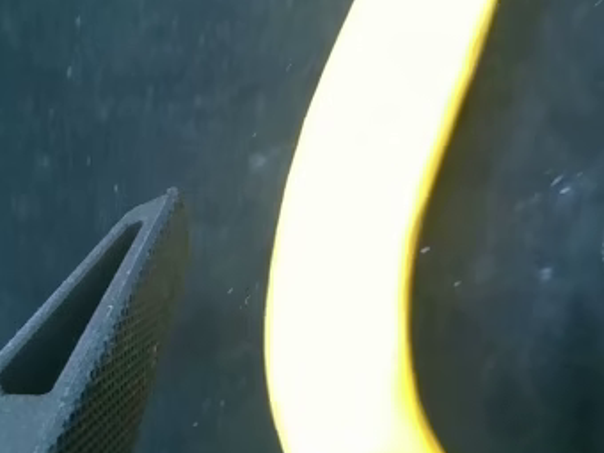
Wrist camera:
| viewer distance to the surface at (68, 139) (meters) | 0.169 |
| viewer distance to the surface at (38, 57) (meters) | 0.172 |
| viewer distance to the surface at (571, 11) (meters) | 0.146 |
| viewer distance to the surface at (134, 45) (meters) | 0.167 |
| viewer distance to the banana at (373, 274) (meters) | 0.124 |
